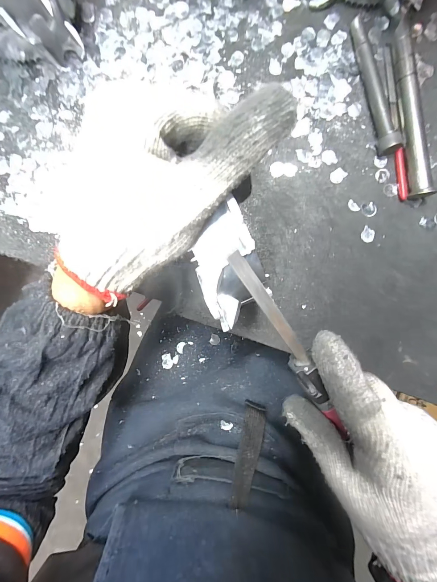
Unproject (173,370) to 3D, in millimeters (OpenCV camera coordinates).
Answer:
(-61, 107, 367)

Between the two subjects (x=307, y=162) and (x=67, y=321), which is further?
(x=307, y=162)

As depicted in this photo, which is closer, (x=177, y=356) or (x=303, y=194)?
(x=303, y=194)

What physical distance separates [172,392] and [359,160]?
363 millimetres

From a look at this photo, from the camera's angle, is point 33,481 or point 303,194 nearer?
point 33,481

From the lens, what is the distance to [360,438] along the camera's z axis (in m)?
0.174

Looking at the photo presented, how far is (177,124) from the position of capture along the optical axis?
0.447 ft

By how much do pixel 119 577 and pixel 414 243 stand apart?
0.402m

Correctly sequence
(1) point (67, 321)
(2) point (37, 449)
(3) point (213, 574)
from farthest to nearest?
1. (2) point (37, 449)
2. (3) point (213, 574)
3. (1) point (67, 321)

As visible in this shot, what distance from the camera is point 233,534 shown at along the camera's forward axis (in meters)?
0.227

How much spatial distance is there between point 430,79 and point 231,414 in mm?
448

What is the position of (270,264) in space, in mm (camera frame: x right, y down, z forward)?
(58, -30, 306)

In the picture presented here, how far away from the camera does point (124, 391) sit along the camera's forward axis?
376 millimetres

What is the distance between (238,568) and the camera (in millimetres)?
199

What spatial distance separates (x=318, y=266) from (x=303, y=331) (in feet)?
0.245

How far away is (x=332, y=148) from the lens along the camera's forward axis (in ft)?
1.015

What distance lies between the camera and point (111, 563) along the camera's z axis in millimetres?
195

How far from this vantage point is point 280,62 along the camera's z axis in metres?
0.309

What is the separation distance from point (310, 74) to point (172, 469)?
0.469 metres

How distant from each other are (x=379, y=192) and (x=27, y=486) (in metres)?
0.444

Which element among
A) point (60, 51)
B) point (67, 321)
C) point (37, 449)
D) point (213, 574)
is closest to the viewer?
point (67, 321)

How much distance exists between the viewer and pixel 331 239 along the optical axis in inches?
12.13

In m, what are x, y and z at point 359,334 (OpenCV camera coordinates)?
(0.158, 0.049, 0.307)
